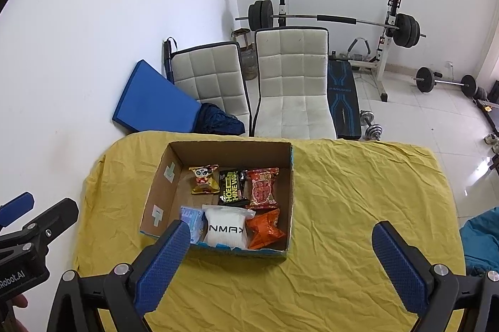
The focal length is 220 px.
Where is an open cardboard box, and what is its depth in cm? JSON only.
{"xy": [157, 192], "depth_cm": 48.8}
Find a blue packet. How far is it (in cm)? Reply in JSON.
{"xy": [193, 219], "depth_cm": 48.2}
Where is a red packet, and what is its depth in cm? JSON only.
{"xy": [262, 188], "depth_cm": 52.9}
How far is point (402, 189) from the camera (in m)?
0.540
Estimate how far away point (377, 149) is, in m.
0.625
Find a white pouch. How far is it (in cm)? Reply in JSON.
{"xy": [225, 229], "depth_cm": 44.9}
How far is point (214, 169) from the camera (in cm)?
54.5
